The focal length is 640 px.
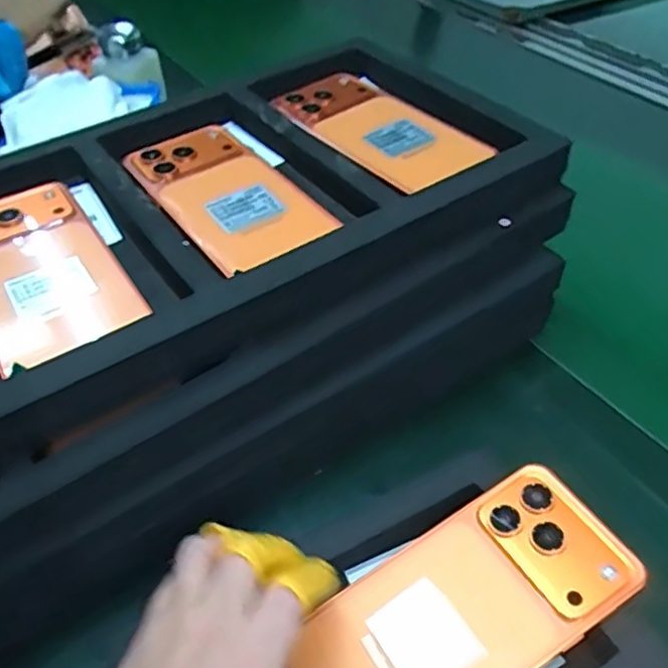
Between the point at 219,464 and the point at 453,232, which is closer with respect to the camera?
the point at 219,464

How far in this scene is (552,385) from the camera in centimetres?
42.0

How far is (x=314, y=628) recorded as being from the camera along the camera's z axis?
30.2cm

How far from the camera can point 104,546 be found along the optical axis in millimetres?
299

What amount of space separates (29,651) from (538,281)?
35.0 cm

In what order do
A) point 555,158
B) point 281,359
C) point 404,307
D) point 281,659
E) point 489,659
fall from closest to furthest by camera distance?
1. point 281,659
2. point 489,659
3. point 281,359
4. point 404,307
5. point 555,158

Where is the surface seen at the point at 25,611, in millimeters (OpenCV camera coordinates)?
(-142, 128, 287)

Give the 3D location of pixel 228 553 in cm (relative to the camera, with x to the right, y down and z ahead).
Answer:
(-4.4, 9.2, 26.4)

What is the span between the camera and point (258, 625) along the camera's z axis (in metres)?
0.242

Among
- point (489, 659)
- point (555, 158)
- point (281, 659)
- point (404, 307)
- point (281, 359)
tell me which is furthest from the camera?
point (555, 158)

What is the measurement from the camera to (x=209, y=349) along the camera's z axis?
31.0 centimetres

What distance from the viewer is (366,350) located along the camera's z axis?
1.160 ft

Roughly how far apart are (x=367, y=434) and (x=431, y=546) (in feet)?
0.290

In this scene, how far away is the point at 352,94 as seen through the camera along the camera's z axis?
0.478 metres

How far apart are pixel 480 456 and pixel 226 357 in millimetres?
151

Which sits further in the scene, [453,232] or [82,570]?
[453,232]

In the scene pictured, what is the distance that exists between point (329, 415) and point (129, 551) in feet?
0.409

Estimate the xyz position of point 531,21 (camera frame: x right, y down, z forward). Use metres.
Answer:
(0.280, -0.443, 0.928)

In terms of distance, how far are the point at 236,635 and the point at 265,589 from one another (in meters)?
0.021

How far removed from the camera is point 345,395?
35.2 centimetres

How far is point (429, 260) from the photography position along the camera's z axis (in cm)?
36.3

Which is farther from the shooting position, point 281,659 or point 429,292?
point 429,292

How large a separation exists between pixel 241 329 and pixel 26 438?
0.358 ft
